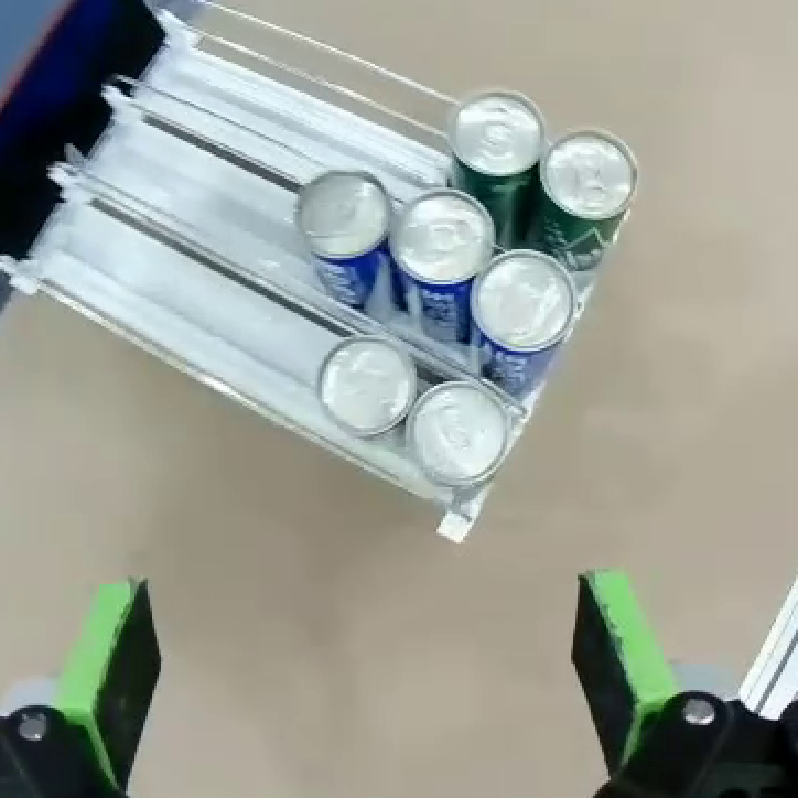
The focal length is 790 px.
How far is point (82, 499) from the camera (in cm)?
53.1
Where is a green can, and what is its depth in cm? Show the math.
Location: (492, 128)
Endpoints: (453, 157), (535, 175)
Apparent size = √((535 - 453)² + (175 - 157)²) = 84 px
Actual size ≈ 4.4 cm
Distance = focal length · actual size / apparent size = 790 · 4.4 / 84 = 41.4 cm
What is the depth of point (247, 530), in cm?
51.6
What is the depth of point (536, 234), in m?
0.455
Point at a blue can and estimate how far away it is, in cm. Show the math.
Location: (523, 298)
Endpoints: (474, 294), (560, 343)
Apparent size = √((560 - 474)² + (343 - 294)²) = 99 px
Actual size ≈ 4.8 cm
Distance = focal length · actual size / apparent size = 790 · 4.8 / 99 = 38.3 cm
